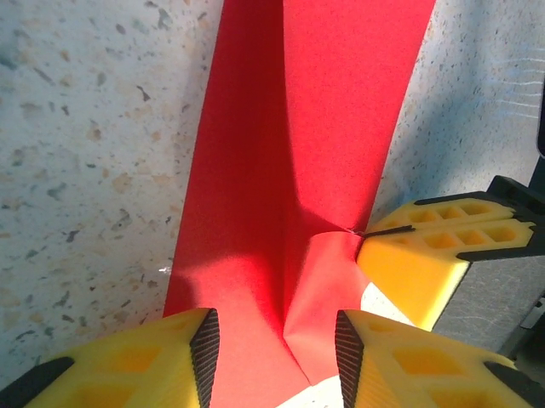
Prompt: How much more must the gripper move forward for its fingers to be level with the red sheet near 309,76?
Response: 0.039 m.

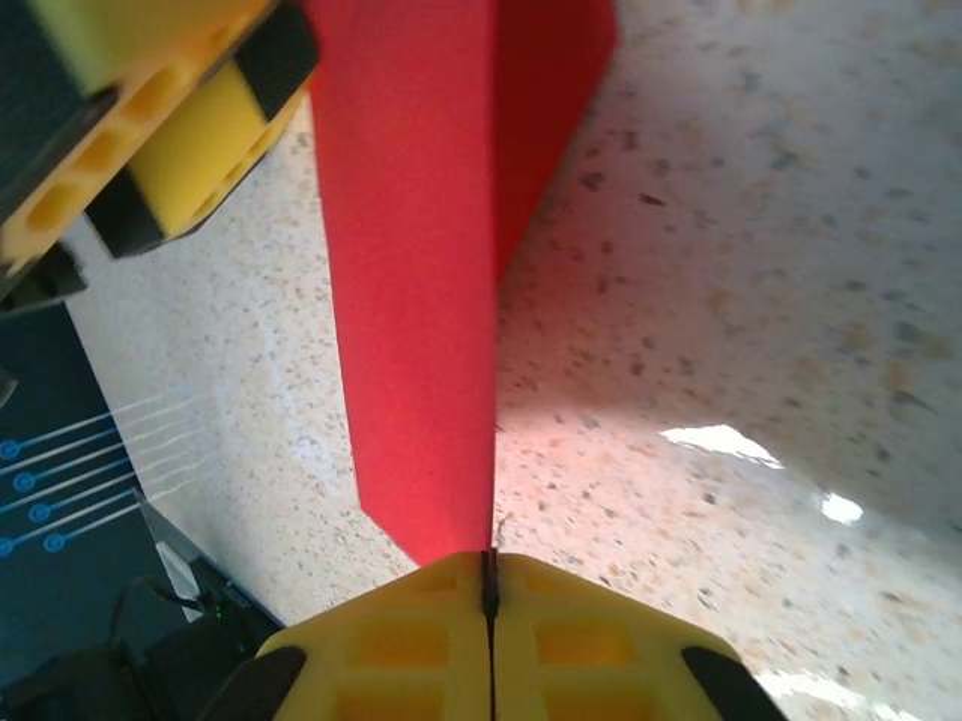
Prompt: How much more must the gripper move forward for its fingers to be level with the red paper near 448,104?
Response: 0.056 m.

